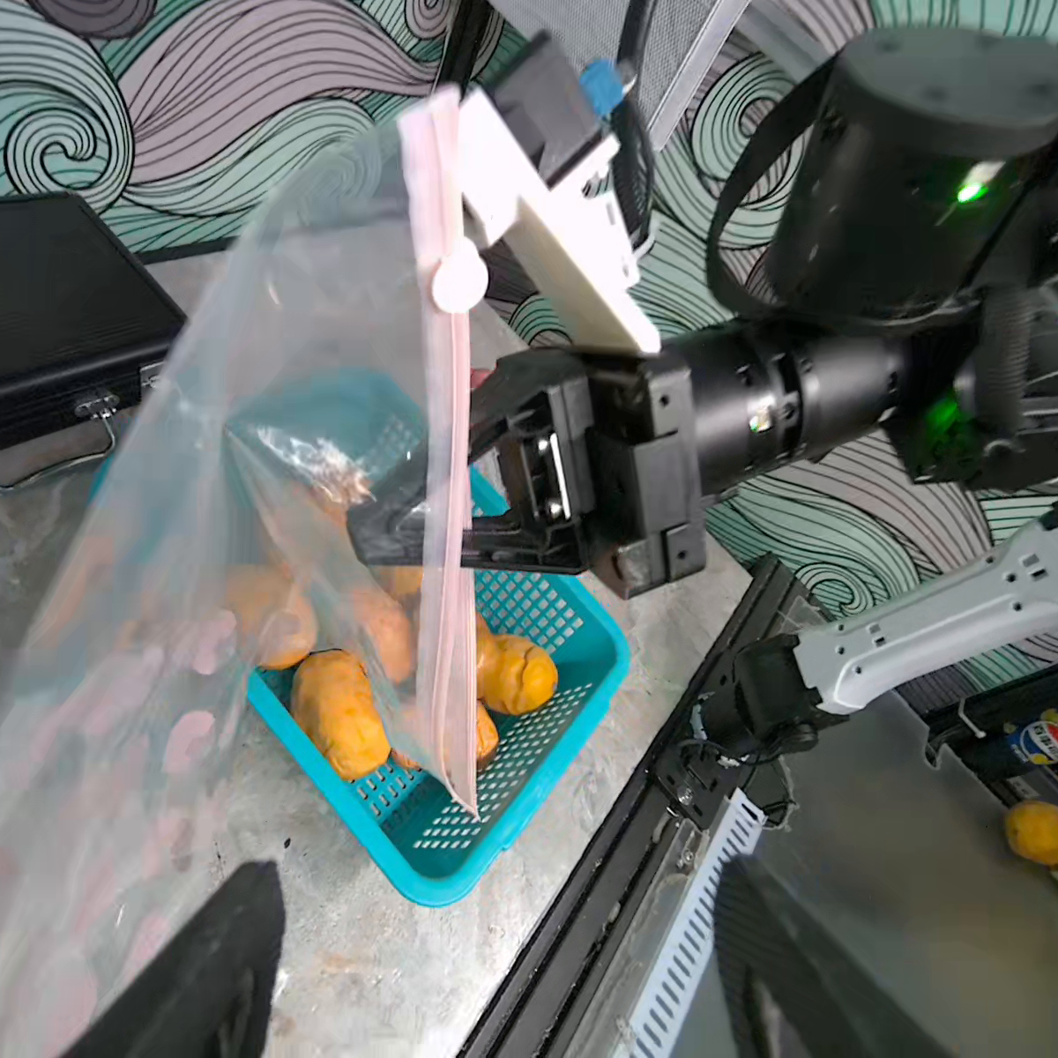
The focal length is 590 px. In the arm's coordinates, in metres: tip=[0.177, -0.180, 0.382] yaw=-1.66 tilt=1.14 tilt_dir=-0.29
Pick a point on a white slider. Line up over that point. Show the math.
White slider: at (459, 279)
Spot straight below the gripper: (264, 971)
Gap right in the picture: about -0.018 m (measured in the arm's xy plane; from this camera angle, the point appears right of the landing spot)
Gap up in the picture: about 0.120 m
Picture right, in the arm's axes = (cos(yaw), sin(yaw)) = (cos(-1.66), sin(-1.66)) = (-0.089, -0.996)
Picture up, in the arm's axes = (-sin(yaw), cos(yaw)) = (0.996, -0.089)
Move = gap right * picture right + gap up * picture up = -0.018 * (-0.089, -0.996) + 0.120 * (0.996, -0.089) = (0.121, 0.007) m
Goal = tip + move = (0.177, -0.180) + (0.121, 0.007) = (0.298, -0.173) m
Length of the move = sqrt(0.121^2 + 0.007^2) = 0.121 m
Lined up to begin with (within 0.02 m)? 0.121 >= 0.02, so no
